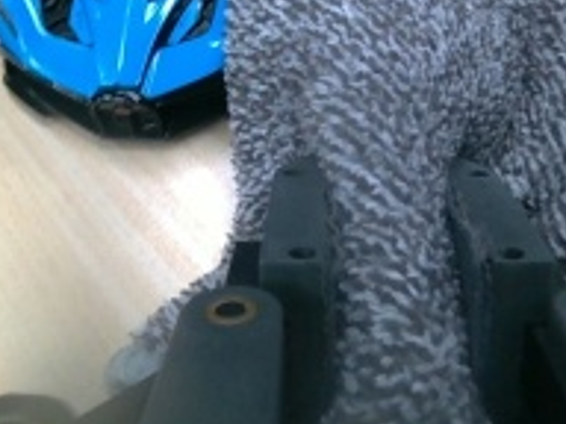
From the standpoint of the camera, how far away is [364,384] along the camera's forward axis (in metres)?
0.07

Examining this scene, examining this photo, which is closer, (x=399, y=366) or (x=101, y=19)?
(x=399, y=366)

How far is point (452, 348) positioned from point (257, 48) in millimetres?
53

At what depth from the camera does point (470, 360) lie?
0.246ft

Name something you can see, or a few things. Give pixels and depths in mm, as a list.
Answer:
- grey cloth (484, 10): 96 mm

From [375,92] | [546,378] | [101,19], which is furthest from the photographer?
[101,19]

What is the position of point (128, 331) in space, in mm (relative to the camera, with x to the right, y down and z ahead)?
(-29, 23, 126)

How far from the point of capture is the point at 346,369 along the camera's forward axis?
0.07m

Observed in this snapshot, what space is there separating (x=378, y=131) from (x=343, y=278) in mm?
21

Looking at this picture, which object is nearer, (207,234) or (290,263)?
(290,263)

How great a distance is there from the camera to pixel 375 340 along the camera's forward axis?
75 mm

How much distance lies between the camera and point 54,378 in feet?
0.41

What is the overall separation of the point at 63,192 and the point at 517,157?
3.71 inches

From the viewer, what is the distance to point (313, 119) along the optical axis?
91 mm

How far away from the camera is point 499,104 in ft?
0.31

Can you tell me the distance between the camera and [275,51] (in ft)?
0.32

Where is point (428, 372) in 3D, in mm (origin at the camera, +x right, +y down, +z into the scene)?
(16, 18, 72)

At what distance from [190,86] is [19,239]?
4.8 centimetres
